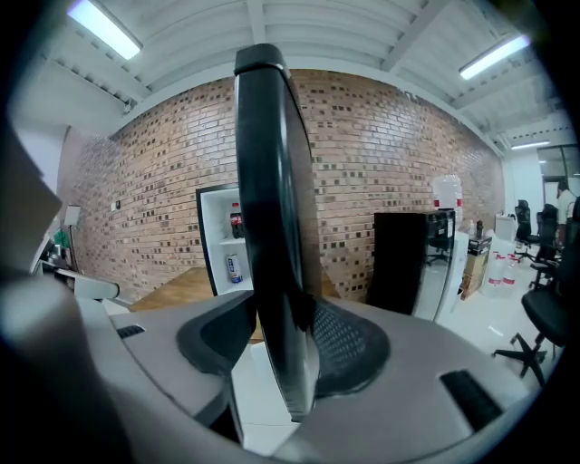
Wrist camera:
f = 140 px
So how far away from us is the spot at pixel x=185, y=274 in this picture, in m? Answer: about 0.845 metres
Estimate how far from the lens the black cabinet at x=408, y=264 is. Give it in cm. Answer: about 59.7 centimetres
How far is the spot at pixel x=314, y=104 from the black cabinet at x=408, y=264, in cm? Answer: about 135.5 centimetres
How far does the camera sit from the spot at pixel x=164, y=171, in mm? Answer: about 962 millimetres
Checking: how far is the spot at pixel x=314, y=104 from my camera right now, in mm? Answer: about 926 millimetres
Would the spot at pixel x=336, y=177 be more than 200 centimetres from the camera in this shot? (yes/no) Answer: no
